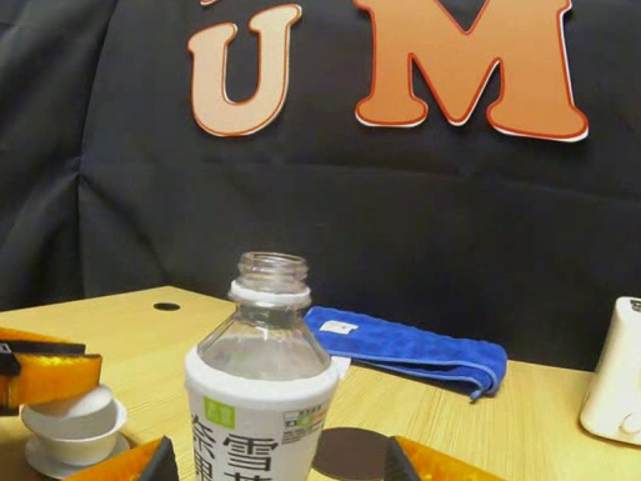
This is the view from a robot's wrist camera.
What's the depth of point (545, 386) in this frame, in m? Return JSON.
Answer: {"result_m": 0.445}
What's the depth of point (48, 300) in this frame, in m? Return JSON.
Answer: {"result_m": 0.861}
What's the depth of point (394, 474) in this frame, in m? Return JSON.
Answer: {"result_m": 0.123}
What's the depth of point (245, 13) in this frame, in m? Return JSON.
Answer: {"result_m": 0.645}
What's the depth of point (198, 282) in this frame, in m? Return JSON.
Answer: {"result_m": 0.797}
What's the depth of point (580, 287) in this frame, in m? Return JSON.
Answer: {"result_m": 0.465}
